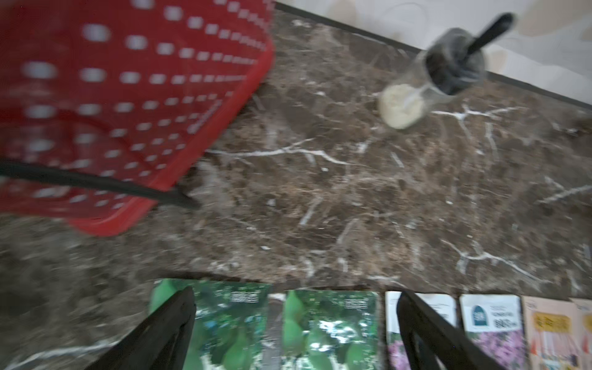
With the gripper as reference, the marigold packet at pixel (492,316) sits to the right.
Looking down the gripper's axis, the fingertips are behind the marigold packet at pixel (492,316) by 11.5 centimetres.
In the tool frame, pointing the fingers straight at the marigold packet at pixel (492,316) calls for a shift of 27.6 centimetres right and 19.3 centimetres down.
